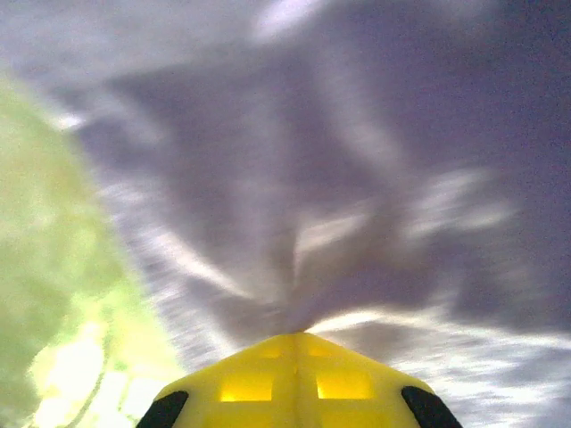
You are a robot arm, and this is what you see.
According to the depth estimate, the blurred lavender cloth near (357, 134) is 0.06 m from the camera.
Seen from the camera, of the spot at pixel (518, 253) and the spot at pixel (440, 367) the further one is the spot at pixel (440, 367).
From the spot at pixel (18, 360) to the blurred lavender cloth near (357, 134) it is 0.18 m.
